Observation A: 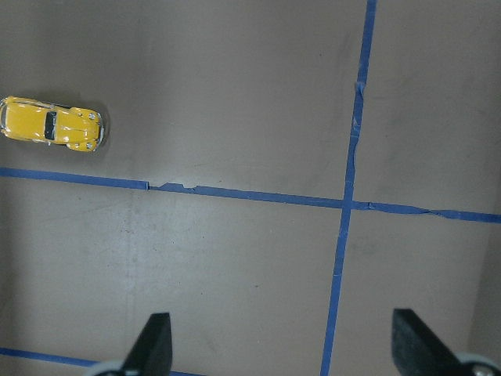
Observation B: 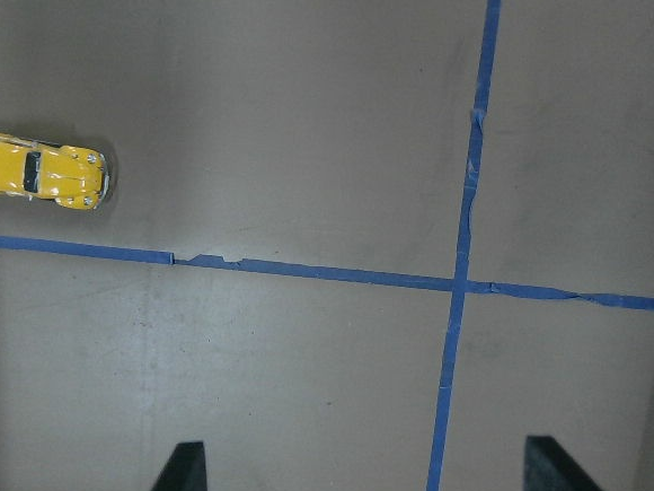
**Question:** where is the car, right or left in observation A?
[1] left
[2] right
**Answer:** [1] left

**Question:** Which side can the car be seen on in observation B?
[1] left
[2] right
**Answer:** [1] left

